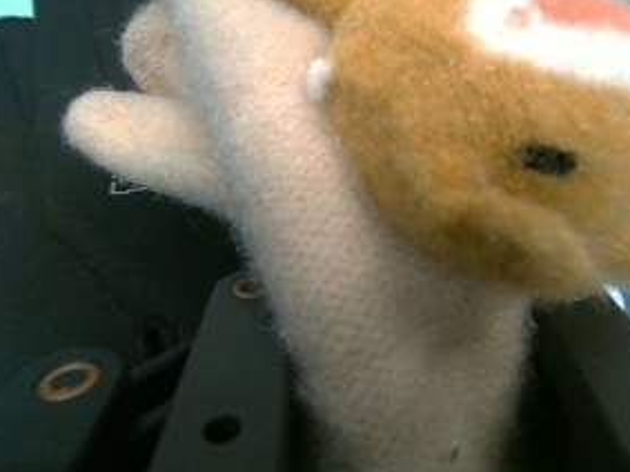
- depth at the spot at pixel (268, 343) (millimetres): 68
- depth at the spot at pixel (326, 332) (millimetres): 63
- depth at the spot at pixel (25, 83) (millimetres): 141
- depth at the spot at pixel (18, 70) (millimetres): 142
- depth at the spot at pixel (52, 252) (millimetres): 129
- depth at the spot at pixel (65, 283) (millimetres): 128
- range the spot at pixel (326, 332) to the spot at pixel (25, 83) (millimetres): 126
